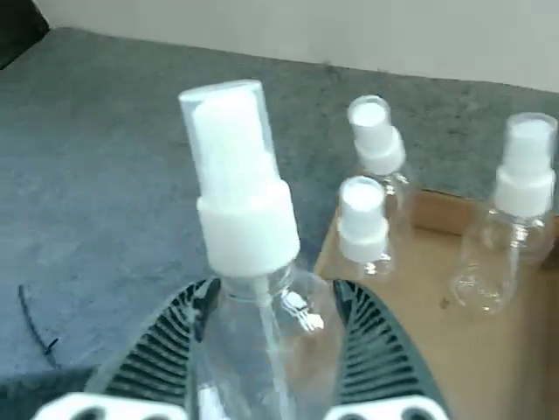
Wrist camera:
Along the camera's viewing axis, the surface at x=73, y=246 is 358 mm out.
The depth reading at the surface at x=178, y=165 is 394 mm.
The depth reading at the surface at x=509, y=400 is 233 mm.
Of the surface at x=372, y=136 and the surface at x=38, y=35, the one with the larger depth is the surface at x=38, y=35.
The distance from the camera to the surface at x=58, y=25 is 608 mm.
